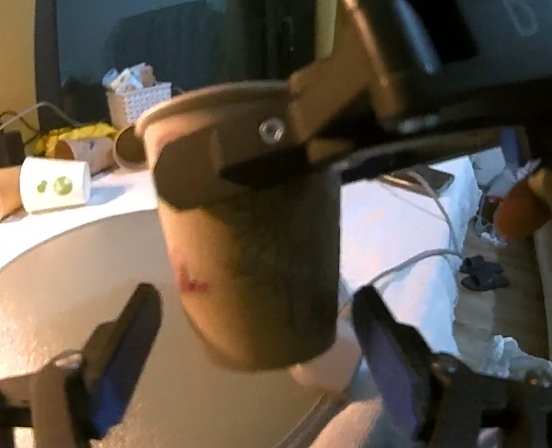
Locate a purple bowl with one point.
I can't see the purple bowl here.

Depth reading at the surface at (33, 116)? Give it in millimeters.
468 millimeters.

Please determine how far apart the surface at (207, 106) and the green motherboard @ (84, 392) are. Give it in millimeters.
This photo doesn't show any green motherboard.

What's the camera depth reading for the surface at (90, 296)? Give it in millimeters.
239 millimeters.

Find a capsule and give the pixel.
The camera can't see the capsule from here.

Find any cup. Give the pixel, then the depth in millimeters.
(256, 268), 91 millimeters

